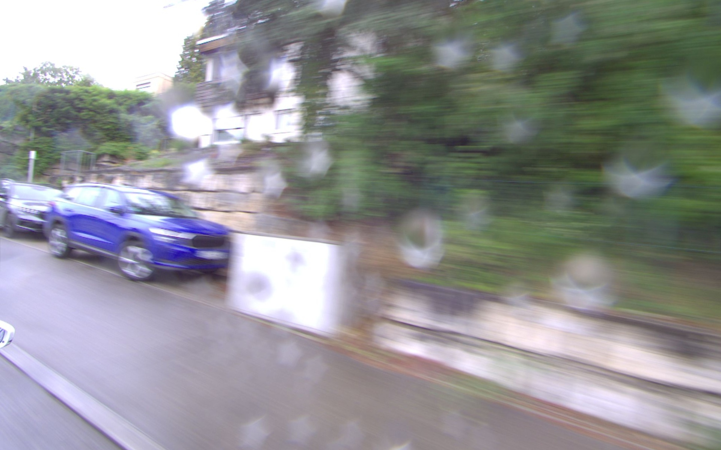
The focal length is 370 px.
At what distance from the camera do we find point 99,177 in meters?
13.0

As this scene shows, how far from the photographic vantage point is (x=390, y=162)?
6.56 meters

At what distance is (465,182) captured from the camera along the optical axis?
838 centimetres

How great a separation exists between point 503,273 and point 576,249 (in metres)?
0.92

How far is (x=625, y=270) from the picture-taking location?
423 centimetres

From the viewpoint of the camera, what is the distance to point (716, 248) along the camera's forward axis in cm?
424

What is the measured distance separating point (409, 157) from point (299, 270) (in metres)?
2.60

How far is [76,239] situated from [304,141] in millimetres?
5010

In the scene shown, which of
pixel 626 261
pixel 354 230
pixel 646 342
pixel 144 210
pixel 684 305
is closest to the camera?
pixel 646 342

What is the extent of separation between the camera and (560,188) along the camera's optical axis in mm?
4988

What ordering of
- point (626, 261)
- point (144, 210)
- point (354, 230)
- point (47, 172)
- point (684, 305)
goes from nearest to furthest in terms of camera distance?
point (684, 305)
point (626, 261)
point (354, 230)
point (144, 210)
point (47, 172)

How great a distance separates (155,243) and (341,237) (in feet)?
10.4

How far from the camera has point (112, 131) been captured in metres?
16.9

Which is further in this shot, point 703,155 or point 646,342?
point 703,155

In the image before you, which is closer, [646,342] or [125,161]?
[646,342]

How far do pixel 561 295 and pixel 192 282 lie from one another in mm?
6218

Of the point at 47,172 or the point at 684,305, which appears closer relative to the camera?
the point at 684,305

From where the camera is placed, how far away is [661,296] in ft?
12.9

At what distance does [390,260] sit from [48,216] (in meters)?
7.81

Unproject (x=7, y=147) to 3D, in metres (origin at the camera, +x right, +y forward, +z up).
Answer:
(-14.20, 14.84, 3.38)

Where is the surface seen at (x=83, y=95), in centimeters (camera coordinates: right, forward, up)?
(-1245, 1659, 602)

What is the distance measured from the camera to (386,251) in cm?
571

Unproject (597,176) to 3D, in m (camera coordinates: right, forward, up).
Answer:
(3.32, 5.23, 0.80)
